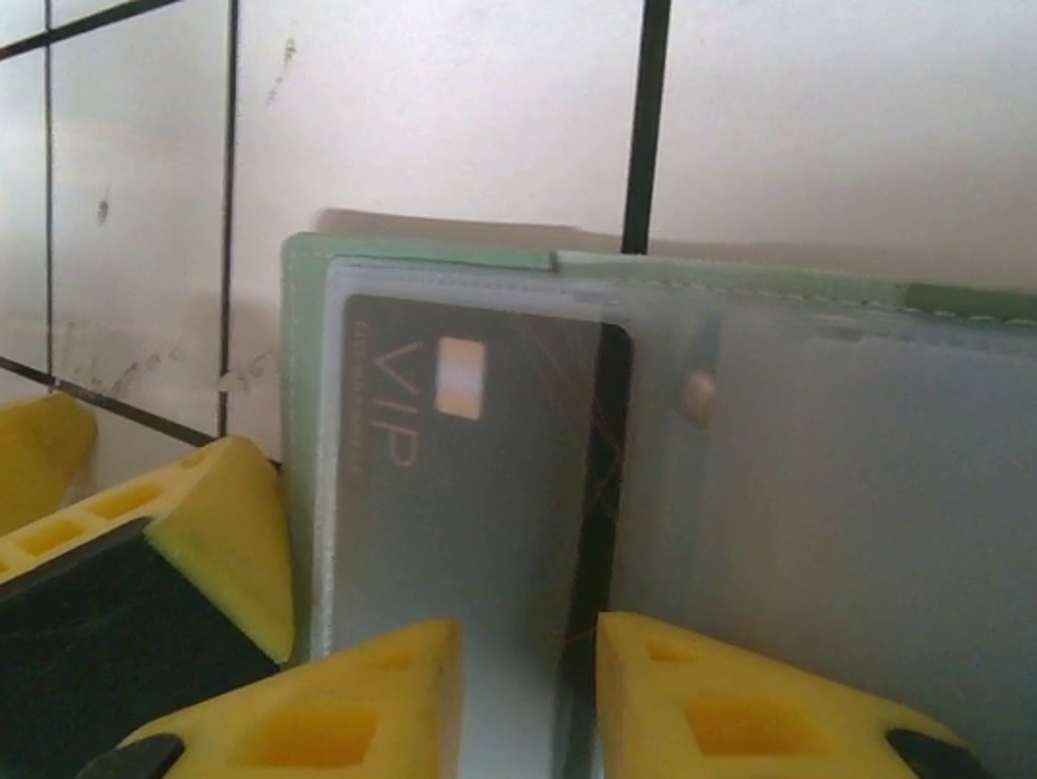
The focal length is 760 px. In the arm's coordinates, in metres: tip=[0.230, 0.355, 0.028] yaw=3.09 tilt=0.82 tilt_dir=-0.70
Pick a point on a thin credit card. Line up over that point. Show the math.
Thin credit card: at (466, 400)
Going straight down, the gripper lands at: (577, 635)
Gap right in the picture ≈ -0.016 m
Gap up in the picture ≈ 0.031 m
Picture right, in the arm's axes = (cos(yaw), sin(yaw)) = (cos(3.09), sin(3.09)) = (-0.999, 0.052)
Picture up, in the arm's axes = (-sin(yaw), cos(yaw)) = (-0.052, -0.999)
Move = gap right × picture right + gap up × picture up = -0.016 × (-0.999, 0.052) + 0.031 × (-0.052, -0.999) = (0.014, -0.032) m
Target = tip + move = (0.230, 0.355) + (0.014, -0.032) = (0.244, 0.323) m
Length of the move = √(0.014² + (-0.032)²) = 0.035 m
Lined up before moving (within 0.02 m)? 0.035 ≥ 0.02, so no
